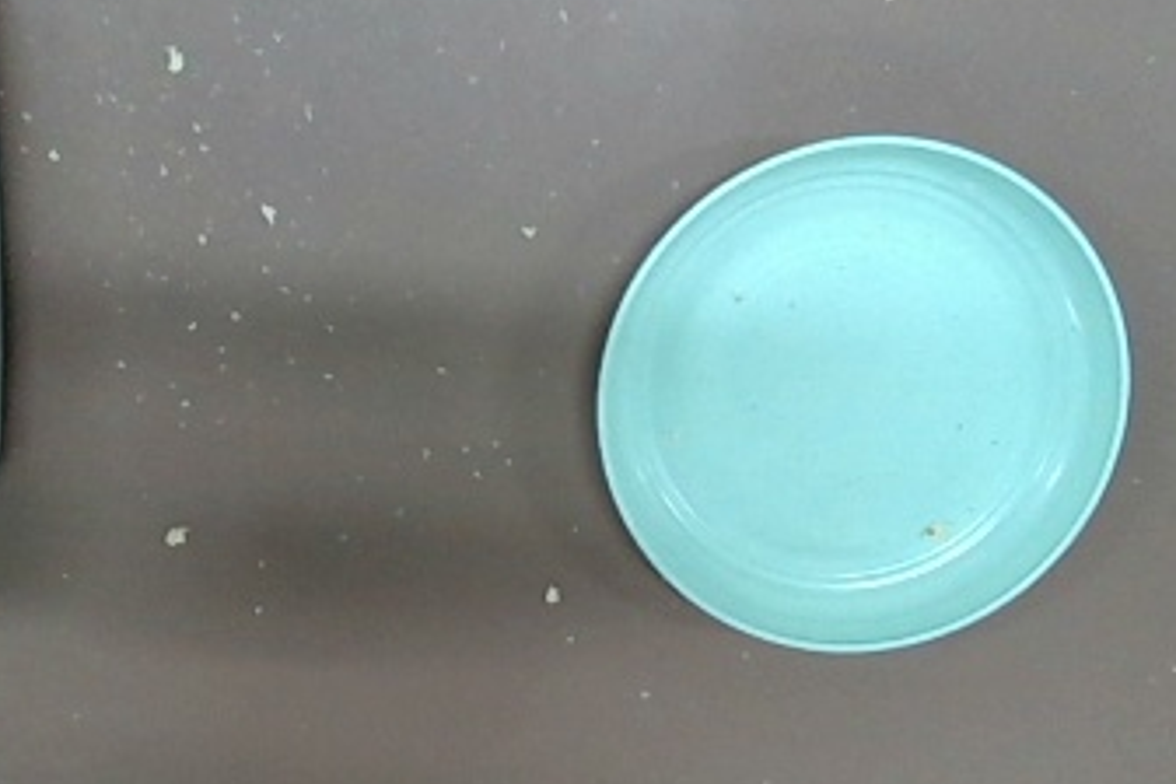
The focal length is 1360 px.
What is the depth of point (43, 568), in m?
0.543
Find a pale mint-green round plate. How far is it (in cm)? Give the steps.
Pixel: (862, 397)
Edge pixels: (600, 393), (1128, 393)
Size in pixels = 1128 − 600 = 528 px
Physical size ≈ 19.9 cm
Depth = focal length × physical size / size in pixels = 1360 × 19.9 / 528 = 51.3 cm
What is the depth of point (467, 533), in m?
0.541
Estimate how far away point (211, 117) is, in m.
0.505
